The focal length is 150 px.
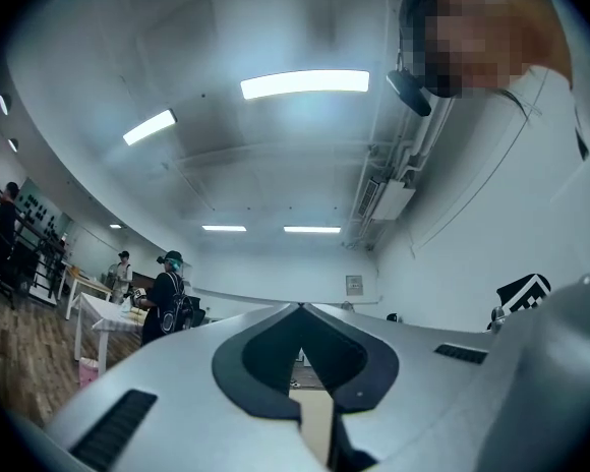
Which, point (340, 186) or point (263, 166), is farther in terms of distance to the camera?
point (340, 186)

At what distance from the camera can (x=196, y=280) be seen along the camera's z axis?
15.586ft

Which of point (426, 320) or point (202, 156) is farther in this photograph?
point (202, 156)

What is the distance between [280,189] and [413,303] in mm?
3528

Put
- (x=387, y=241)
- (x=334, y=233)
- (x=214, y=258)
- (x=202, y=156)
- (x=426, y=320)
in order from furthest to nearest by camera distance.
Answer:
(x=214, y=258) → (x=334, y=233) → (x=387, y=241) → (x=202, y=156) → (x=426, y=320)

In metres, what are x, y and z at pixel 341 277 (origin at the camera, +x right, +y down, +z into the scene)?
(1.348, 1.226, 4.311)

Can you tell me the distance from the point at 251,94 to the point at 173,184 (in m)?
3.408

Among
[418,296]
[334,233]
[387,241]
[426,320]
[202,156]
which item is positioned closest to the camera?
[426,320]

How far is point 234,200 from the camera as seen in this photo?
3670 millimetres

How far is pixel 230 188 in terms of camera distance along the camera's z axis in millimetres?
3318

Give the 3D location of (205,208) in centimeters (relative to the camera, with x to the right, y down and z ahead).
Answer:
(-252.4, -76.7, 399.1)

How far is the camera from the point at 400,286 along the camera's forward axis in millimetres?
2799

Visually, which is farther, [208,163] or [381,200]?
[208,163]

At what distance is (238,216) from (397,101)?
428.9 cm

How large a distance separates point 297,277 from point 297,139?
140.85 inches

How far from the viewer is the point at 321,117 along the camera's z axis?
1.917 meters

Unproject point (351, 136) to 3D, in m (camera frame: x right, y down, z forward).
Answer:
(0.905, -1.618, 2.107)

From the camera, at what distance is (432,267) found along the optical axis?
72.90 inches

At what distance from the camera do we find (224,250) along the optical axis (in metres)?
5.084

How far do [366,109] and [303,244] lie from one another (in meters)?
3.910

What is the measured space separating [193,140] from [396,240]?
4.723 meters

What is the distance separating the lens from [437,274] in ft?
5.661

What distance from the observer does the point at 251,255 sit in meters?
4.914
